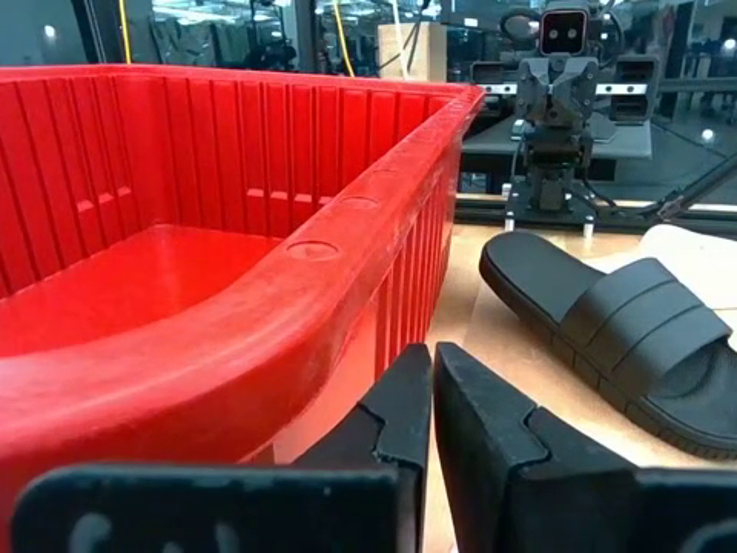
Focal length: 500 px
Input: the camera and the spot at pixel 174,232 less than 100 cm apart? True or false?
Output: true
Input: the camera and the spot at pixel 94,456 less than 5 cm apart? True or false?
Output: false
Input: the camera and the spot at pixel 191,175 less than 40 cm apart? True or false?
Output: false
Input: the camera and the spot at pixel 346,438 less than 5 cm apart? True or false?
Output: false
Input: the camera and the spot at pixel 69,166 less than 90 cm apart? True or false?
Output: true
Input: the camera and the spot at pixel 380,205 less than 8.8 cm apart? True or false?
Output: false
